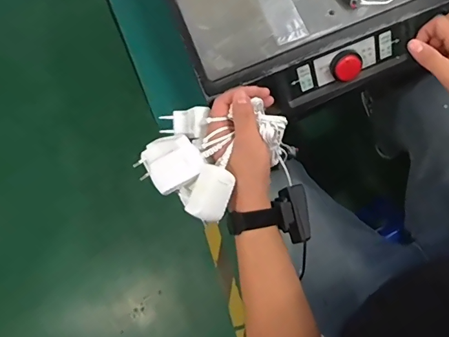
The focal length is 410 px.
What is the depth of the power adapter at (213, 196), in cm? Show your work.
Opposite edges: (222, 166), (199, 219)
True size: about 6.4 cm
Size in pixels = sqrt((222 - 199)^2 + (219 - 166)^2) = 58 px
Depth = focal length * true size / size in pixels = 410 * 6.4 / 58 = 45.2 cm
